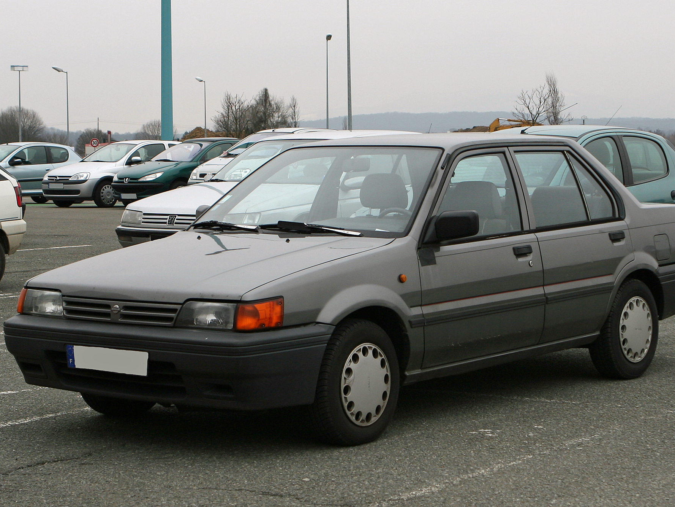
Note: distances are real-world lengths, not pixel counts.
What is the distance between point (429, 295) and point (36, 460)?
1.98 meters

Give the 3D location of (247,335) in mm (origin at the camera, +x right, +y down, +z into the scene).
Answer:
(-378, 344, 4073)

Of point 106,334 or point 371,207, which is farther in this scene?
point 371,207

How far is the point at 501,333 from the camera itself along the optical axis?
16.8 feet

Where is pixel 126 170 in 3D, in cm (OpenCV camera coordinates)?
(-490, -192, 2262)

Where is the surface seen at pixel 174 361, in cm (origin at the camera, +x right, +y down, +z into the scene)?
(-69, 46, 412)

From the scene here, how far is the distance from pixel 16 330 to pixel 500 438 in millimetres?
2354

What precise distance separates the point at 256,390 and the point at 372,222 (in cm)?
124

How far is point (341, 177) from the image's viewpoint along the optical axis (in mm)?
5367

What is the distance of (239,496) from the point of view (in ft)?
12.4

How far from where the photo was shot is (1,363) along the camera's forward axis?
6570 mm

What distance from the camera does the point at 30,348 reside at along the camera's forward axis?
455 cm

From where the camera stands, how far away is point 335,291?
4337 millimetres

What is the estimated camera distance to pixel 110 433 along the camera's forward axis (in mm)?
4814

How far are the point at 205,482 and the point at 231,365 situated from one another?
48cm

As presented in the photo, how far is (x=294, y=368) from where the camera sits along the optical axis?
4160 mm

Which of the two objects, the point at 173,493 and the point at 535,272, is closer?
the point at 173,493

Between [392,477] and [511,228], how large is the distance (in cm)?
183

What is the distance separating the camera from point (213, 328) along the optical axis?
162 inches

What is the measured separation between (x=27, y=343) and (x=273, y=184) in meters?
1.72

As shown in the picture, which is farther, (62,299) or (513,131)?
(513,131)

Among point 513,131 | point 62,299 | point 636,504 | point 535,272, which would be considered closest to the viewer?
point 636,504

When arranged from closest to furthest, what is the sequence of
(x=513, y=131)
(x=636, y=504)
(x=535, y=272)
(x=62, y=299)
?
(x=636, y=504) → (x=62, y=299) → (x=535, y=272) → (x=513, y=131)
